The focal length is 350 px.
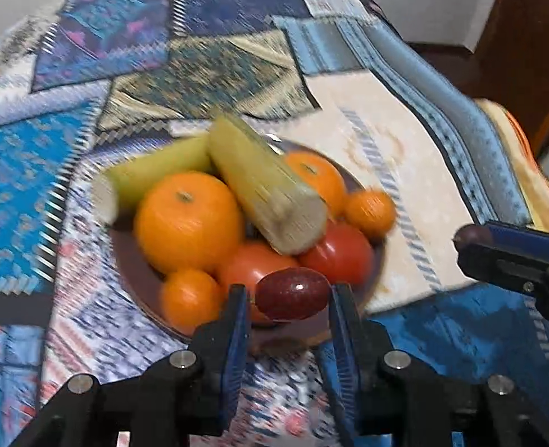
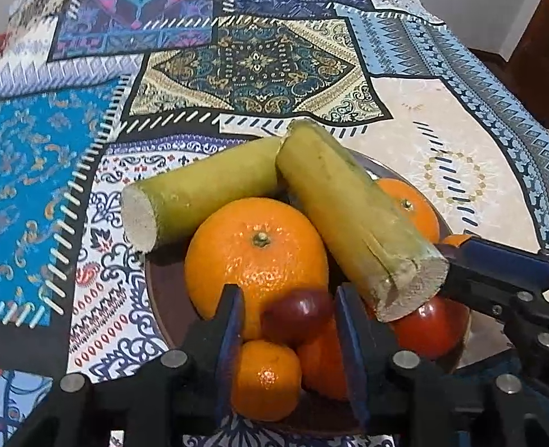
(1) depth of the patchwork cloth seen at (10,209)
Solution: about 18.3 centimetres
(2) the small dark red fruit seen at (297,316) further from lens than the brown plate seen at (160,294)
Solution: no
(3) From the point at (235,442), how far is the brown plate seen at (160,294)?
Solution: about 7.9 centimetres
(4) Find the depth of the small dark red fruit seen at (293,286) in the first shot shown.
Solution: about 11.9 centimetres
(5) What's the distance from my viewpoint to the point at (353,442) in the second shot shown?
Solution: about 14.3 centimetres
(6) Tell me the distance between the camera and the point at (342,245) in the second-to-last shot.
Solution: about 19.6 centimetres
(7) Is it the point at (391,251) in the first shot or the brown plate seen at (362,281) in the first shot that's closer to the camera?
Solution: the brown plate seen at (362,281) in the first shot
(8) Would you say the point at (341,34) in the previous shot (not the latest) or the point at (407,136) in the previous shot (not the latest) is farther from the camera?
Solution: the point at (341,34) in the previous shot (not the latest)
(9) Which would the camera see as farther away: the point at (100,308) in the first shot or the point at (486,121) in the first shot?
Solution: the point at (486,121) in the first shot
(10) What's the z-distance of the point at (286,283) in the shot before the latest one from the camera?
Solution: about 12.0 centimetres
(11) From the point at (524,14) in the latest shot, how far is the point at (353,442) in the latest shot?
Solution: about 237.4 centimetres
